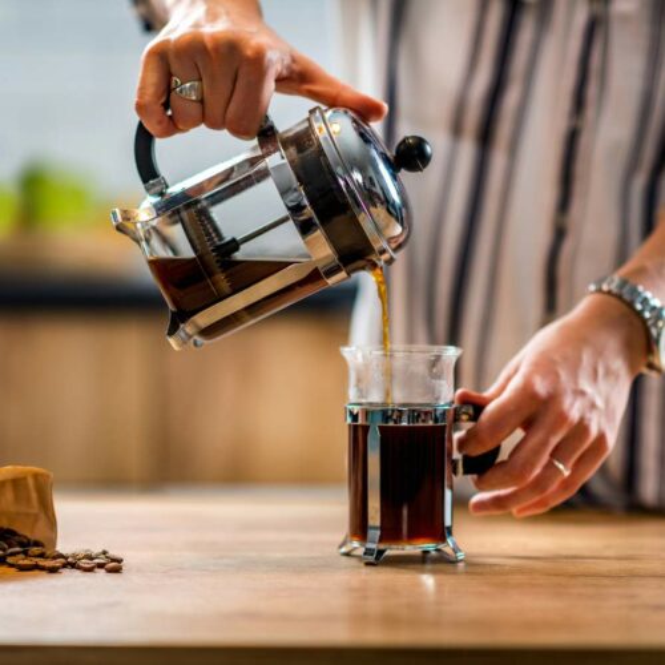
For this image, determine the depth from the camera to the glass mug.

Roughly 112.0 cm.

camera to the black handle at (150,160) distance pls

The depth is 111.9 cm.

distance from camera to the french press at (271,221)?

110.2 cm or so.

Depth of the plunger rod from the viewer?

I'd estimate 110.1 cm.

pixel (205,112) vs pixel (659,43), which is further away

It would be pixel (659,43).

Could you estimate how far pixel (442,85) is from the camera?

Roughly 149.1 cm from the viewpoint.

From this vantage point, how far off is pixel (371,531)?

Roughly 112.3 cm from the viewpoint.

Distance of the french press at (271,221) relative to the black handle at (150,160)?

Estimated: 8.6 cm.

